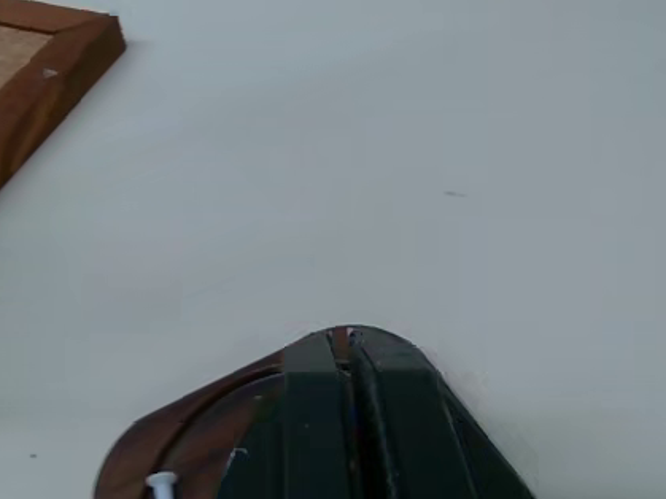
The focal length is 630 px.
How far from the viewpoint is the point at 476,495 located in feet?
0.202

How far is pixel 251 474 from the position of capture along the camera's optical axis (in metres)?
0.063

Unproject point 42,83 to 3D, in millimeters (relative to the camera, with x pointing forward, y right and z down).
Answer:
(230, -110, -63)

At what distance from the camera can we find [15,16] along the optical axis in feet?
0.847

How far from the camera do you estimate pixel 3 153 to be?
213 mm

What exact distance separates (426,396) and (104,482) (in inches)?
3.77

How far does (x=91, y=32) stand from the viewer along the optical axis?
25.0cm

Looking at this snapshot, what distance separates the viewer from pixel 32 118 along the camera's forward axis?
0.222 meters

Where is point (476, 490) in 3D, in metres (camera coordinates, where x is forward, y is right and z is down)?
(0.062, 0.014, 0.024)

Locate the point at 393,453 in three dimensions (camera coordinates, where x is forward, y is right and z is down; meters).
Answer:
(0.064, 0.006, 0.021)

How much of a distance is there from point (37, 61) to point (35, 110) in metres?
0.028

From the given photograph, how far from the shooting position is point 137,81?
9.90 inches

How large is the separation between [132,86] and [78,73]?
0.021 metres

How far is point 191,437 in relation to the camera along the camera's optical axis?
13.7 centimetres

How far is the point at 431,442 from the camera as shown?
66 mm
